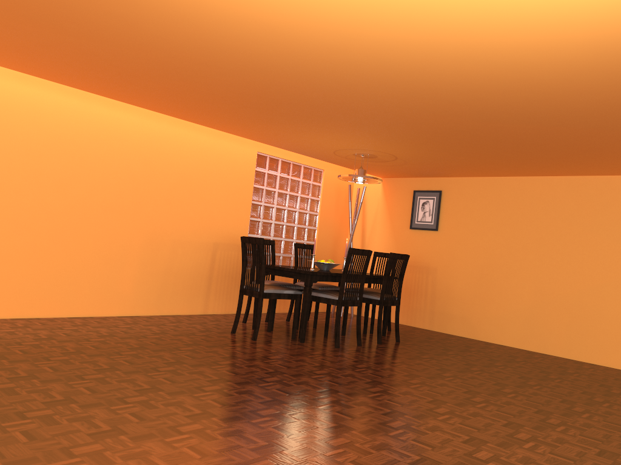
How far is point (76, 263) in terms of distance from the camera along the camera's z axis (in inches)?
171

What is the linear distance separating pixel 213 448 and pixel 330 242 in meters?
4.75

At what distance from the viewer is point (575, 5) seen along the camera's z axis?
1.89m

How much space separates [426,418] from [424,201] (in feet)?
12.6

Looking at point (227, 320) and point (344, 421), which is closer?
point (344, 421)

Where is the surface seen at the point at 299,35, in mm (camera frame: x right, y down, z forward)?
(-48, -892, 2431)

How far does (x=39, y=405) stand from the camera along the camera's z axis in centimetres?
221

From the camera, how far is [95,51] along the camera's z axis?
2961 mm

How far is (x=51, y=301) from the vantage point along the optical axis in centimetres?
421

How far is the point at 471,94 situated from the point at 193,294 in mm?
3279

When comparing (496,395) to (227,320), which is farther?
(227,320)

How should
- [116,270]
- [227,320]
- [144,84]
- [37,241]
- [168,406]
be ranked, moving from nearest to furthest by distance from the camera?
[168,406], [144,84], [37,241], [116,270], [227,320]

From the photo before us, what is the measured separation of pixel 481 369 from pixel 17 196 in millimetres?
3676

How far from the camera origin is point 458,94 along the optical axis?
303 cm

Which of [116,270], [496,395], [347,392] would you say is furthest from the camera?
[116,270]

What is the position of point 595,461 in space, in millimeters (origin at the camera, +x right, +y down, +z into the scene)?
(1194, 962, 2255)

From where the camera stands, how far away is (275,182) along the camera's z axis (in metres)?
5.90

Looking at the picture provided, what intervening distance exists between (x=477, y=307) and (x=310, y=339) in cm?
209

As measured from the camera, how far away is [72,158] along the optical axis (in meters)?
4.26

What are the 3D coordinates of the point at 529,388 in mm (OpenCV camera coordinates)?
(1436, 1026, 3533)

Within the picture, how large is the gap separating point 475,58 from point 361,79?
671mm

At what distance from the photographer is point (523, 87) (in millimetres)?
2799
